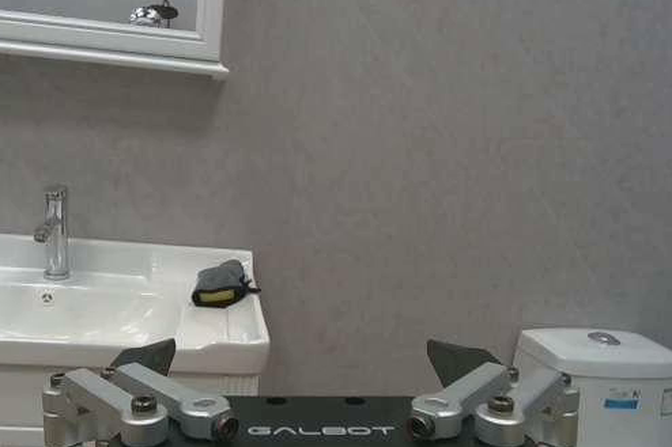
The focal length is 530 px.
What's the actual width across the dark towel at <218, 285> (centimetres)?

10.5 cm.

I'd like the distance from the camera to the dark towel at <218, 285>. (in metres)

0.939 m.

